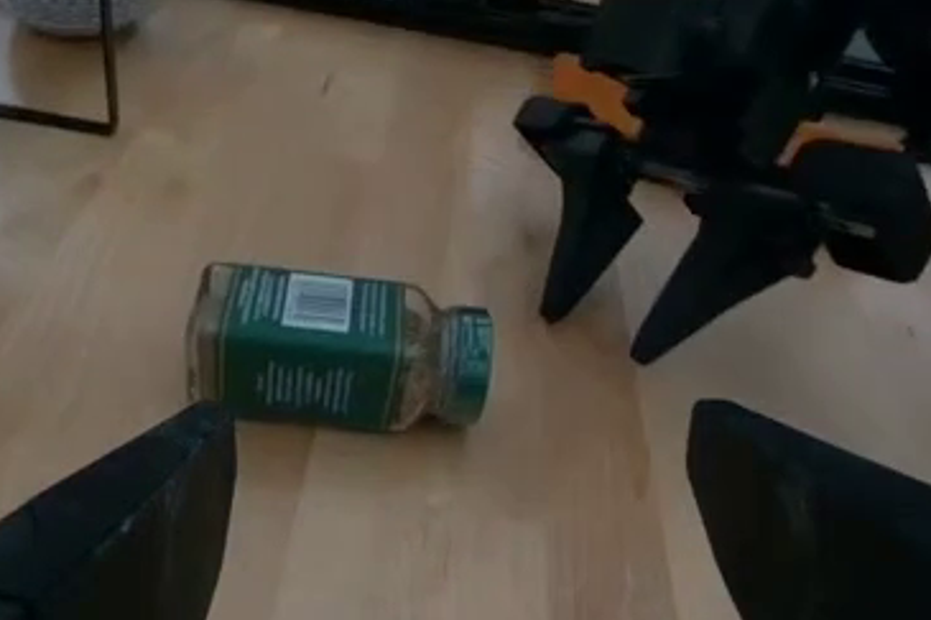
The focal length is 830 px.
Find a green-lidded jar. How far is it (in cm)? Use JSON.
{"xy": [320, 348], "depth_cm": 28.2}
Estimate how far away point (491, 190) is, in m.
0.454
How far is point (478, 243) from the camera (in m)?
0.414
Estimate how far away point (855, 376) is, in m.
0.379
